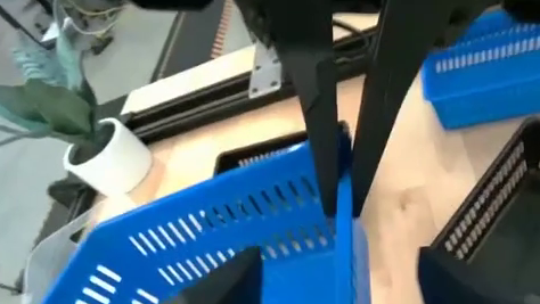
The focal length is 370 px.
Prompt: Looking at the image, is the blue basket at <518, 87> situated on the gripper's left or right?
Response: right

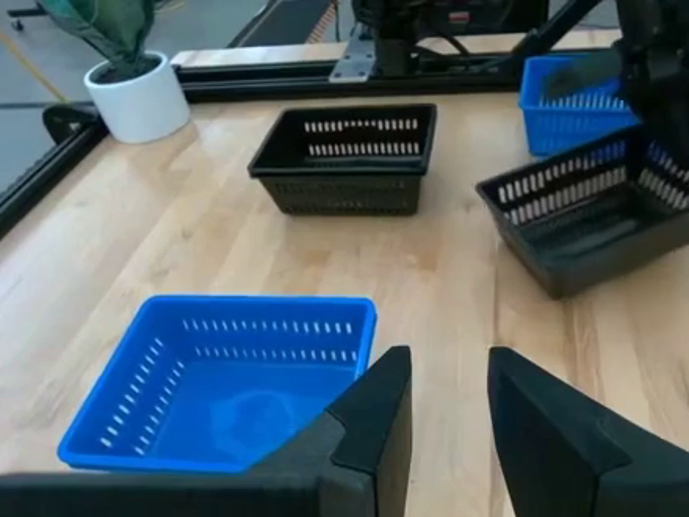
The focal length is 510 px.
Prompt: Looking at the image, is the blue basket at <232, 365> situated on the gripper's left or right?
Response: left

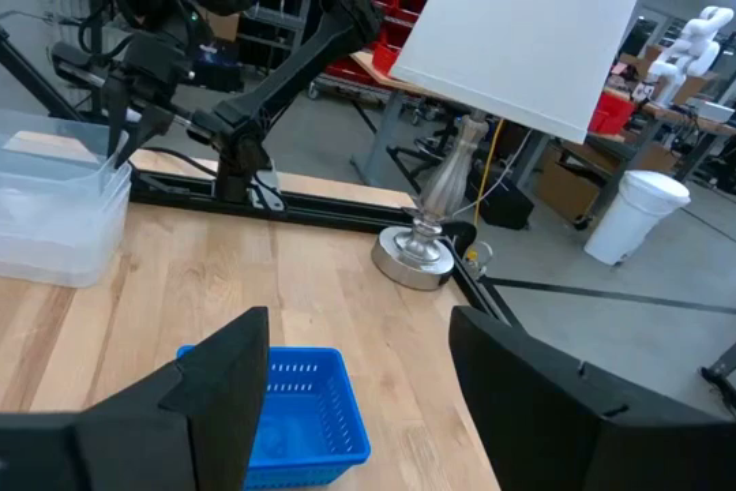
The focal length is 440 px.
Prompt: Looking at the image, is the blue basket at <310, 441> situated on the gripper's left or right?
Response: left

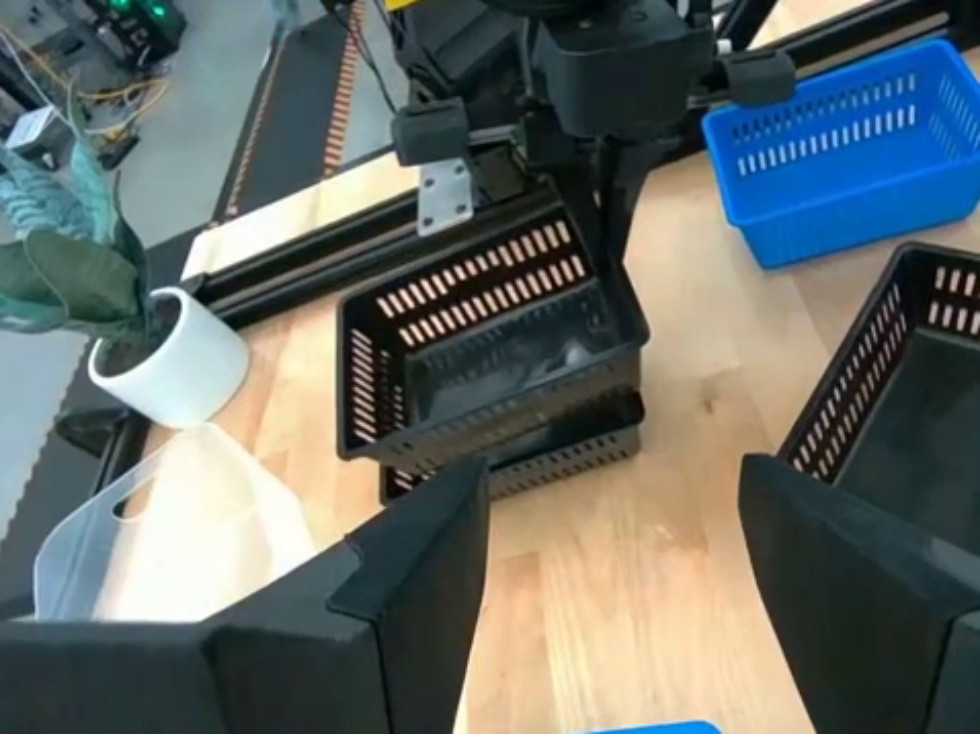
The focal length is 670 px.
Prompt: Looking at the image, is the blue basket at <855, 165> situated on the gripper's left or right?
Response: right

